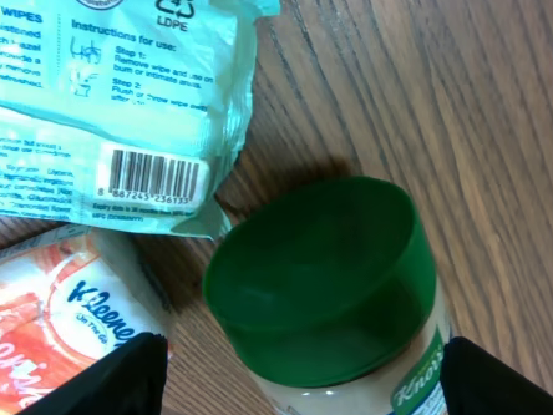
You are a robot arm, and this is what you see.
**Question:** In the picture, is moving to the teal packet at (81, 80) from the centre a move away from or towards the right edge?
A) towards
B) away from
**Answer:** B

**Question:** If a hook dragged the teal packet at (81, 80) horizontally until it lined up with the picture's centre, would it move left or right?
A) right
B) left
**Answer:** A

